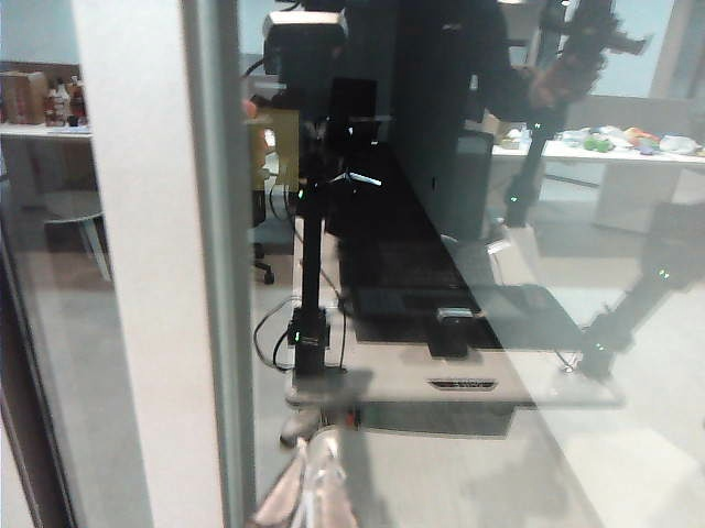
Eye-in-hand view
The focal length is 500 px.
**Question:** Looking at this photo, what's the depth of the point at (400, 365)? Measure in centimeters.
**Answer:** The range from the camera to the point at (400, 365) is 107.9 centimeters.

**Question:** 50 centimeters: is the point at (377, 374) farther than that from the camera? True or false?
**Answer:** true

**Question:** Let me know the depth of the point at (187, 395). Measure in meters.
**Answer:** The distance between the lens and the point at (187, 395) is 0.226 meters.

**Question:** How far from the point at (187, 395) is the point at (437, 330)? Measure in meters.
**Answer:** The direct distance between the point at (437, 330) and the point at (187, 395) works out to 0.975 meters.

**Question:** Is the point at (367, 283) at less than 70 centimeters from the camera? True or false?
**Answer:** false

